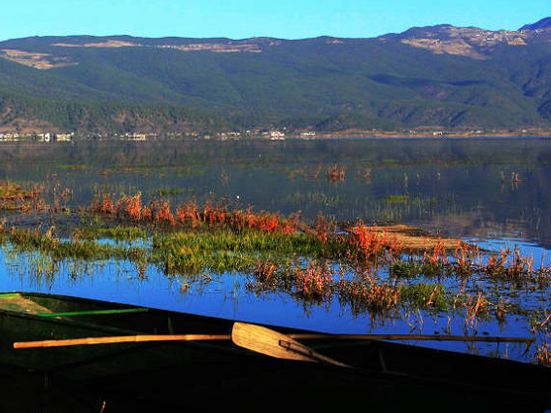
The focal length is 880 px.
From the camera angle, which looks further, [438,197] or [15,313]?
[438,197]

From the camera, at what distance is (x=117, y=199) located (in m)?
41.2

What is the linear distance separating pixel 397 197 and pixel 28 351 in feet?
106

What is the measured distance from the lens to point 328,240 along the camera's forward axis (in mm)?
24901

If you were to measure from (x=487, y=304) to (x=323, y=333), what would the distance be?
7.00 m

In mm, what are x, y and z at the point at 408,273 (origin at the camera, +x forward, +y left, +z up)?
(21017, -3148, -1592)

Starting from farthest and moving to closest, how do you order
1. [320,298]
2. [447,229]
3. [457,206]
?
[457,206], [447,229], [320,298]

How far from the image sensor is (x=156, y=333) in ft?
44.6

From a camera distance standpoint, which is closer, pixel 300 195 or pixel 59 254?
pixel 59 254

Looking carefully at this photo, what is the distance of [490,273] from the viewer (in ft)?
68.8

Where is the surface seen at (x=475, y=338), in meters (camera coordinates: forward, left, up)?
(11.72, -2.64, -1.75)

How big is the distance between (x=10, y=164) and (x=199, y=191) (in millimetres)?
31587

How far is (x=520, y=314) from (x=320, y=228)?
1161 cm

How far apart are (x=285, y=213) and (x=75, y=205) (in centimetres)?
924

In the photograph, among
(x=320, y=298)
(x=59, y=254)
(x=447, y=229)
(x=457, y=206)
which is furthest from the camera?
(x=457, y=206)

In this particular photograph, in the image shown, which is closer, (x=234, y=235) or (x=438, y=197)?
(x=234, y=235)

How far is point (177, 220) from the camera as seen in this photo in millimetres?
31125

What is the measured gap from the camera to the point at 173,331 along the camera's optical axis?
527 inches

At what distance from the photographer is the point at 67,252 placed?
24.7m

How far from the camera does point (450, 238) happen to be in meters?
28.4

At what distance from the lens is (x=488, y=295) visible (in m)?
18.6

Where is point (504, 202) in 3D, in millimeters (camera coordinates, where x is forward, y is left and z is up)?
(42820, -10977, 174)

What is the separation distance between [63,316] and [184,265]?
29.9ft
